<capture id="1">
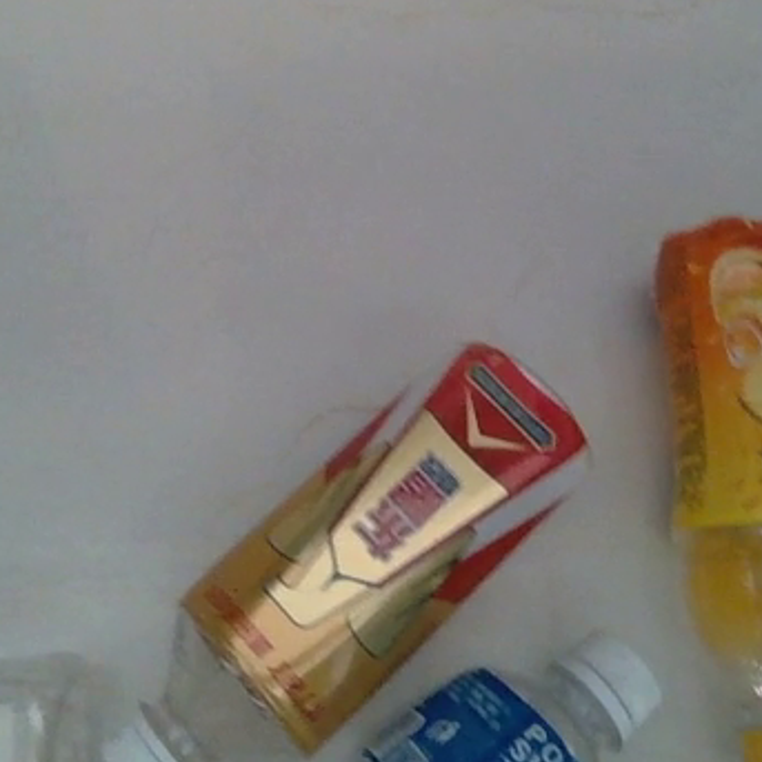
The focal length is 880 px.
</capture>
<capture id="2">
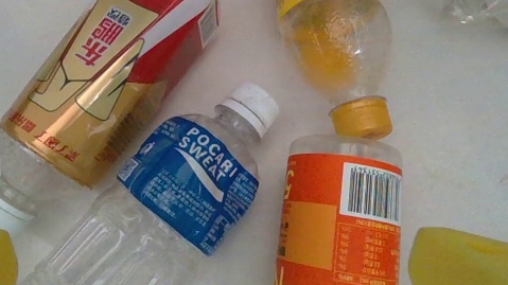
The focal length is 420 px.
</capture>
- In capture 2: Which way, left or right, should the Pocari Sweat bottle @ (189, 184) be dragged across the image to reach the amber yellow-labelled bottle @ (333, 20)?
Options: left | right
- right
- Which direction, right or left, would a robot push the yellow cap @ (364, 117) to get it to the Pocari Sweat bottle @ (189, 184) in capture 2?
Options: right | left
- left
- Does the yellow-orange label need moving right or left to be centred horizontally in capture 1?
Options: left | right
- left
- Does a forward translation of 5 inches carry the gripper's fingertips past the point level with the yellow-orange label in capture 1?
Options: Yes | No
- No
